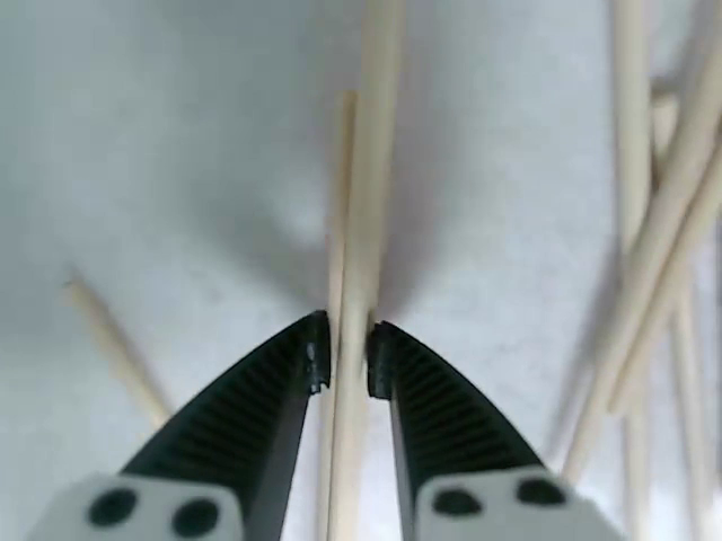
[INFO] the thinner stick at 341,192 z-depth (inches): 4.6
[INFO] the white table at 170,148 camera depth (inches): 4.4
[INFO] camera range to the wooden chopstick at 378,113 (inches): 4.3
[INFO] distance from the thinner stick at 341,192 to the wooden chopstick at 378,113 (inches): 0.8
